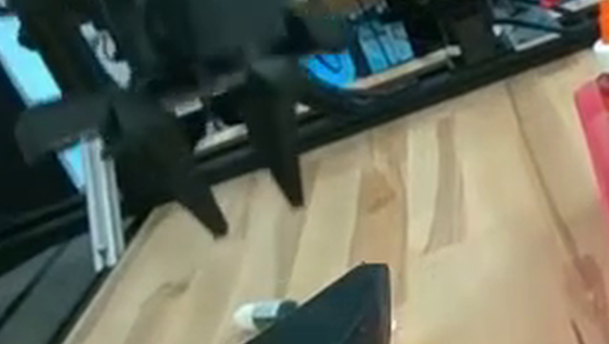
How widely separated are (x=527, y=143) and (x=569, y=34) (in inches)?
7.38

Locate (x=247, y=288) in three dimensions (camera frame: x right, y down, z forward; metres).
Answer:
(-0.036, 0.081, 0.563)

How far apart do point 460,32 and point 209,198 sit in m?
0.380

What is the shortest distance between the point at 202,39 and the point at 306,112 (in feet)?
1.448

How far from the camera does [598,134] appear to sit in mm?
440

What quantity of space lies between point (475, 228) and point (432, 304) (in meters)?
0.078

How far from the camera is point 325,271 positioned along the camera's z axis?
20.90 inches

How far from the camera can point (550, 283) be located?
40.0 centimetres

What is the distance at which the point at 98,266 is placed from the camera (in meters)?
0.739

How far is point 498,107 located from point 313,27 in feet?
0.942

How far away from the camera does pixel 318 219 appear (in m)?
0.617

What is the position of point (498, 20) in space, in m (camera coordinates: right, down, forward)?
(0.191, -0.149, 0.739)

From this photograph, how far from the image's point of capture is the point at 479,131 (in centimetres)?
63.5

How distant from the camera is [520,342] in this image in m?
0.368

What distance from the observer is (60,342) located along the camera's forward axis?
628 mm

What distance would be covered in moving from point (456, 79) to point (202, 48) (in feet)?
1.299

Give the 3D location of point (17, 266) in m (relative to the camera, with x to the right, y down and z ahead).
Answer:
(-0.299, 0.103, 0.918)

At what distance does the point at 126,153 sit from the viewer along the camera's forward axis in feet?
1.385
